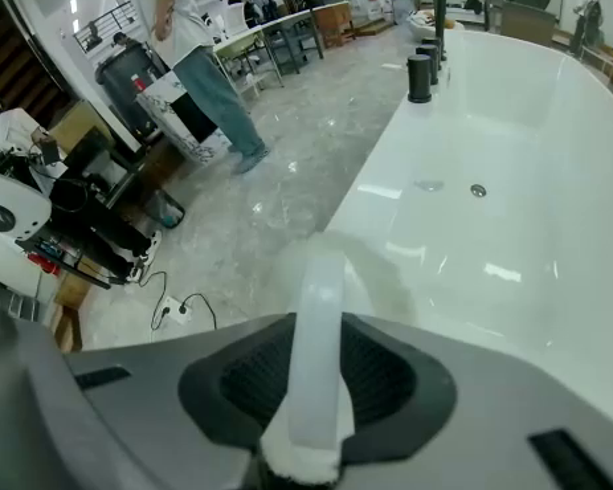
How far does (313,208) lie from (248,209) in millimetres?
408

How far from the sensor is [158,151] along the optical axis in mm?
1635

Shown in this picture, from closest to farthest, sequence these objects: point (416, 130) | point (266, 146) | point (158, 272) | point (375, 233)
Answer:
point (375, 233) → point (416, 130) → point (158, 272) → point (266, 146)

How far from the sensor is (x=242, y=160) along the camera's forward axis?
1353 millimetres

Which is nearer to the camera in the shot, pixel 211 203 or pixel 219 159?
pixel 211 203

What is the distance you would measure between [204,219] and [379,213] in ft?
4.200

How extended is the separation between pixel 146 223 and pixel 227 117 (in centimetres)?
124.7

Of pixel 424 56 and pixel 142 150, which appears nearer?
pixel 424 56

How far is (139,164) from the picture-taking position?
62.34 inches

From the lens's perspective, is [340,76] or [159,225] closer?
[159,225]

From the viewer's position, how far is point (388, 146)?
270 millimetres

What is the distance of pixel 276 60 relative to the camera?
196.7cm

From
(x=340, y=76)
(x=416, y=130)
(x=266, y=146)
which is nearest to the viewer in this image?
(x=416, y=130)

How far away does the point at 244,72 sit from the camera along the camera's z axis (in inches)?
77.90

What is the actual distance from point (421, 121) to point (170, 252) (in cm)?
149.3

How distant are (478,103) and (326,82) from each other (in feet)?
5.291

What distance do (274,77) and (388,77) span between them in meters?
1.757

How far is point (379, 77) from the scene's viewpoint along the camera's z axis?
4.821ft

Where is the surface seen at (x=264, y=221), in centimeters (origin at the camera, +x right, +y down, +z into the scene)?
(-22.7, -12.1, 105.9)

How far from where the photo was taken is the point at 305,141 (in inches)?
50.91

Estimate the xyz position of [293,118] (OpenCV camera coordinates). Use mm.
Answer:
(-126, -1082, 1518)

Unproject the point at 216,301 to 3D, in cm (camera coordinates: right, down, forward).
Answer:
(-43.5, 27.8, 93.4)

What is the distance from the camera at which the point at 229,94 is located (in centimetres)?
95.1
